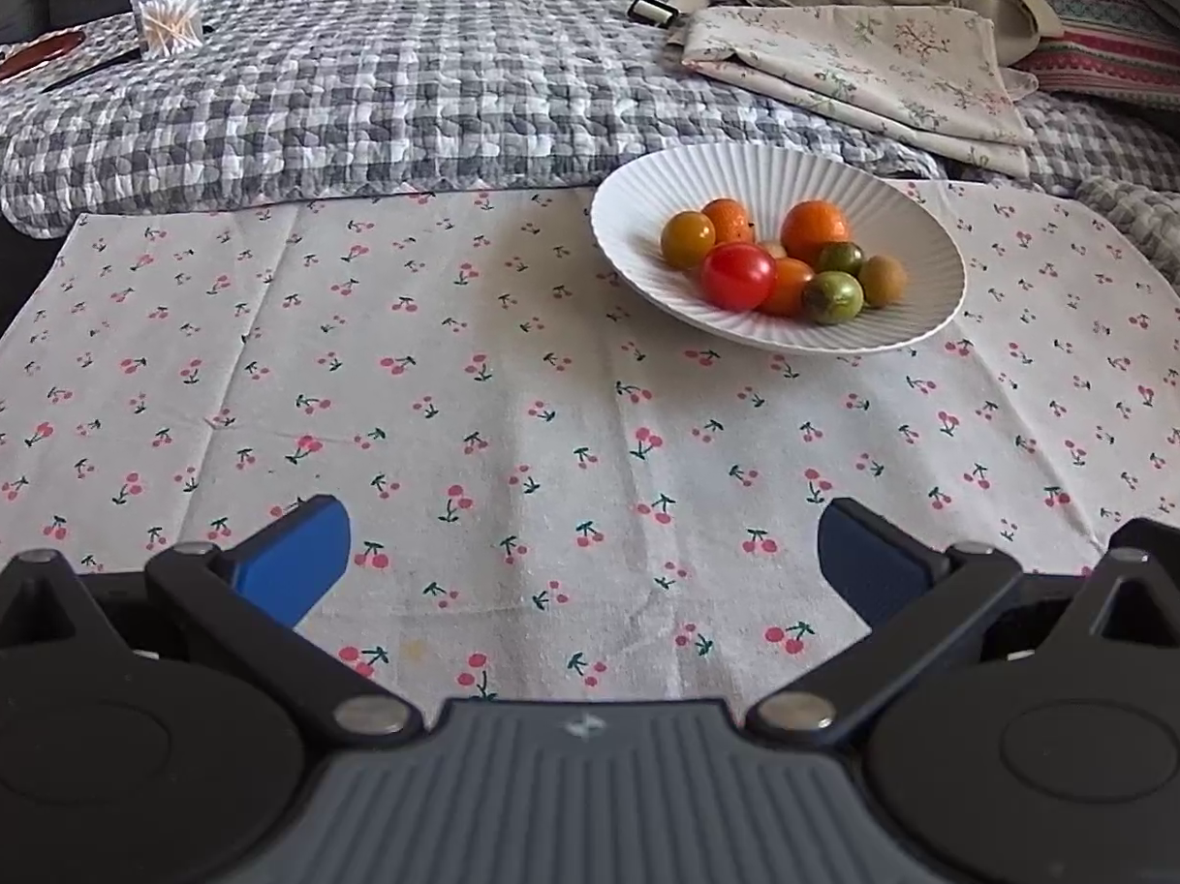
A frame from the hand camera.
Question: The green fruit at column 832, row 296 or the yellow-orange tomato at column 725, row 213, farther from camera?
Answer: The yellow-orange tomato.

Question: In terms of depth, which comes first from the camera: the cherry-print cloth at column 584, row 493 or the red tomato at column 740, row 270?
Answer: The cherry-print cloth.

Question: Can you tell how far the white ribbed plate at column 767, row 178 is from the camera?
Answer: 18.2 inches.

Question: Measure the width of the red tomato at column 740, row 270 from the image.
Answer: 1.5 inches.

Question: Estimate the real-world distance between the red tomato at column 740, row 270 and the yellow-orange tomato at column 725, row 213.
Answer: 2.6 inches.

